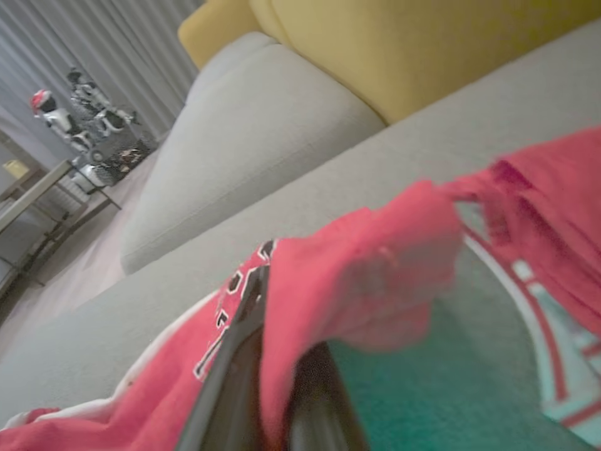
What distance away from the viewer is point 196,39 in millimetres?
2472

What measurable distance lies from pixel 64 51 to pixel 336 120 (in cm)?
377.3

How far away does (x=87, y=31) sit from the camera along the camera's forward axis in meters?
2.915

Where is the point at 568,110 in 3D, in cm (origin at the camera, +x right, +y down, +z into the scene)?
(17.7, -7.6, 22.1)

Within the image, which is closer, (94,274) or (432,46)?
(432,46)

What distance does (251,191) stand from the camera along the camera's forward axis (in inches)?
20.38

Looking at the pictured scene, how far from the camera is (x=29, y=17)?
273.8 centimetres

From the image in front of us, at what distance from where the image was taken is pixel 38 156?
9.869 ft

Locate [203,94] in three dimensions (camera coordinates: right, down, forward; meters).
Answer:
(-0.390, -0.521, 1.243)

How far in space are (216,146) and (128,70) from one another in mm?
3360

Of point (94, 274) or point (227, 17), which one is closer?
point (94, 274)

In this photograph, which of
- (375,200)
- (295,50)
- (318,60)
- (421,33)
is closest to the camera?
(375,200)

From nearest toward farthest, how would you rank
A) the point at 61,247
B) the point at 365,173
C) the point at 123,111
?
the point at 365,173
the point at 61,247
the point at 123,111

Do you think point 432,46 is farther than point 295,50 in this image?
No

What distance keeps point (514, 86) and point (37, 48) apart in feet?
13.599

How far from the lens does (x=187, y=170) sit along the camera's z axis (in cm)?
62.4

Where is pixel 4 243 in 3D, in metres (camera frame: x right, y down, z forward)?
(-2.196, 0.126, 2.045)

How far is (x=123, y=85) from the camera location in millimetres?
3228

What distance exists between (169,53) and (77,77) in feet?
3.047

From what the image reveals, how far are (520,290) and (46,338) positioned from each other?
1.755ft

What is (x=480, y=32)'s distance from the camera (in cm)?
40.3

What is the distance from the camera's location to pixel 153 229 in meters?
0.558

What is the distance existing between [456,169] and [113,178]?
344.8 cm
